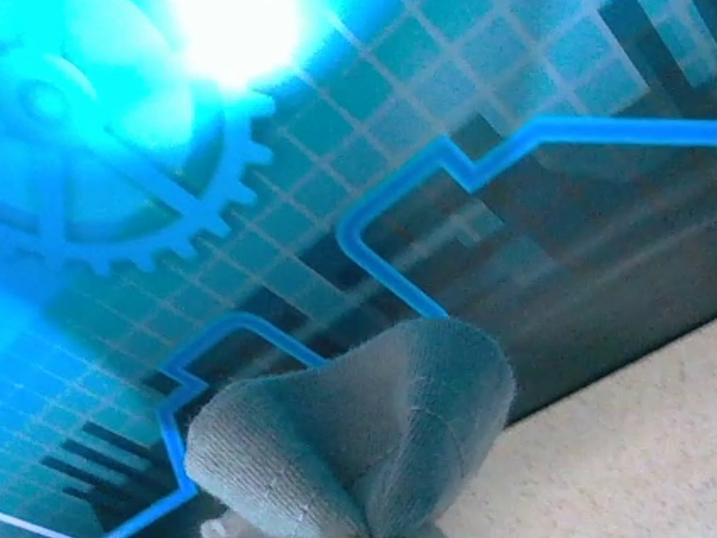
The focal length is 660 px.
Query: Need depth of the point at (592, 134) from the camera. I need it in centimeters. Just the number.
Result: 44.4
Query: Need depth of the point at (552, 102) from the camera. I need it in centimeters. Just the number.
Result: 43.0
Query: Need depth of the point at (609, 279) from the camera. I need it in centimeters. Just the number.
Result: 52.7
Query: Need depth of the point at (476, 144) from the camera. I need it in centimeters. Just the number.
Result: 45.0
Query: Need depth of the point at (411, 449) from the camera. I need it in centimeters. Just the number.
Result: 10.3
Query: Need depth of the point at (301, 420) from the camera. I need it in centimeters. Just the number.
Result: 11.5
